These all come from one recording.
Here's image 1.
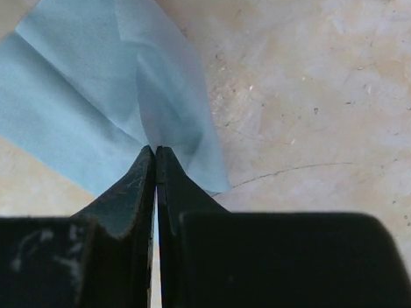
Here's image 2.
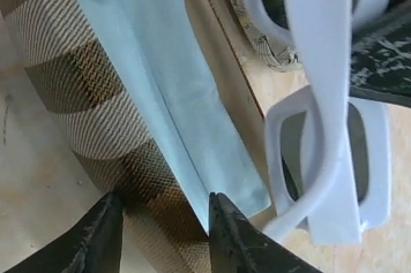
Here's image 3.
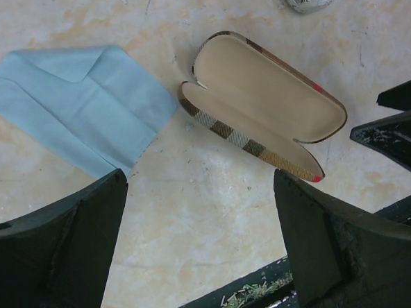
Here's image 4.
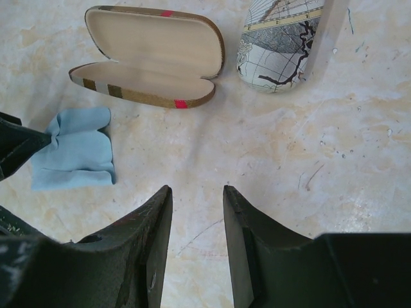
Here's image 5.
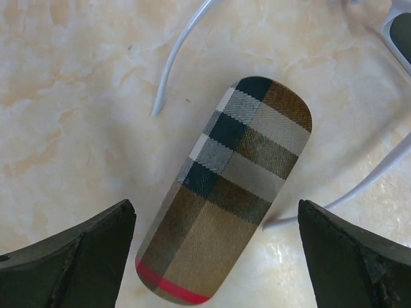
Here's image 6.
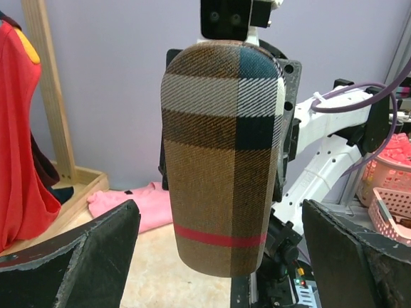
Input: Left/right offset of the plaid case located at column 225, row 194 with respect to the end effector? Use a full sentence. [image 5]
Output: The lateral offset of the plaid case located at column 225, row 194 from the gripper fingertips is 5 millimetres right.
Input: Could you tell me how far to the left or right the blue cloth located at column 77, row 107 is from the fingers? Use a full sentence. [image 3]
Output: Laterally, the blue cloth located at column 77, row 107 lies away from the gripper tips by 107 millimetres left.
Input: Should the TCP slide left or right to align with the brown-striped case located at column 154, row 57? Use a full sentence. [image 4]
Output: To line up with the brown-striped case located at column 154, row 57, the gripper must shift left.
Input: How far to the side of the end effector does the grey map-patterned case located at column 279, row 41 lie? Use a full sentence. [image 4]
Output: The horizontal offset in the image from the tool tip to the grey map-patterned case located at column 279, row 41 is 64 millimetres right.
